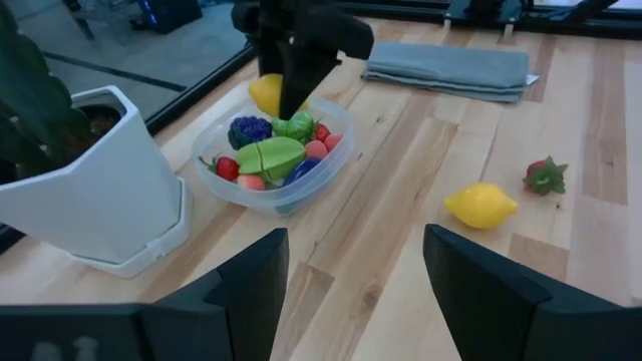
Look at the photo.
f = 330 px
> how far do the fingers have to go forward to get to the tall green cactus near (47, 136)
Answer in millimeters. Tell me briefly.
Around 147 mm to go.
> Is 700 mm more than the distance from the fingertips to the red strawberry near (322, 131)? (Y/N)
Y
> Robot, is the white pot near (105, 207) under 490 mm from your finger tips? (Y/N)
Y
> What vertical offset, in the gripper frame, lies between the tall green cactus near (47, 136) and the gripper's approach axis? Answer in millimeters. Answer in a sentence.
Nudge it 5 mm up.
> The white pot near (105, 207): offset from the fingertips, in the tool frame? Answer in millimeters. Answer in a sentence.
It's 191 mm left, 54 mm down and 147 mm forward.
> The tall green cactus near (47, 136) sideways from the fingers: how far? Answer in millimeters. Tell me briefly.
Should be 223 mm left.
